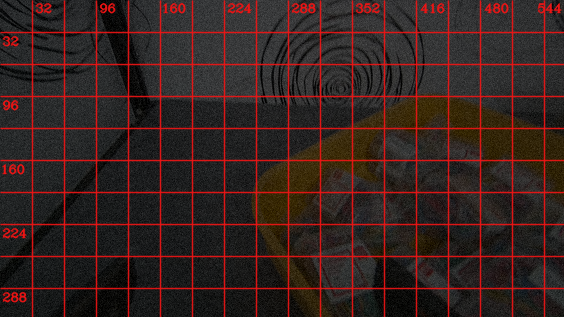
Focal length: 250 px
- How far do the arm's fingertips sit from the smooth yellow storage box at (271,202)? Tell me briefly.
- It's 173 mm.
